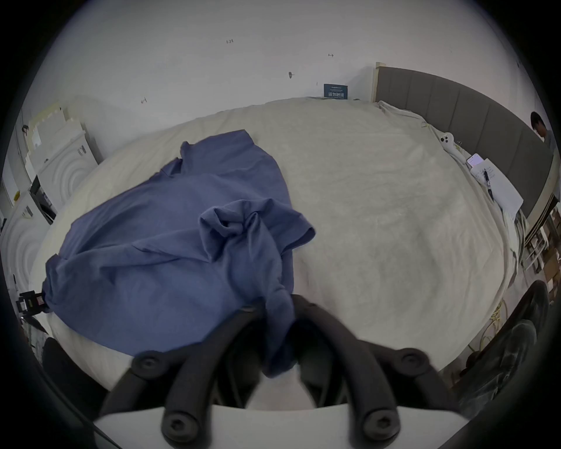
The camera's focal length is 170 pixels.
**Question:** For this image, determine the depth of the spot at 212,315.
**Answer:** 12.9 centimeters.

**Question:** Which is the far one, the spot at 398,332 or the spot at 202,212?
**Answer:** The spot at 202,212.

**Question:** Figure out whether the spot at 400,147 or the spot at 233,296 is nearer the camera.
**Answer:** The spot at 233,296.

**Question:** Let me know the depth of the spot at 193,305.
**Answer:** 13.4 centimeters.

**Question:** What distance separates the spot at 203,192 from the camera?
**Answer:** 22.7 centimeters.

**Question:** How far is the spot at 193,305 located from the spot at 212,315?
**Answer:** 2.3 centimeters.

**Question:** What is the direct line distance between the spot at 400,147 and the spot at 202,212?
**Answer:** 46.5 centimeters.

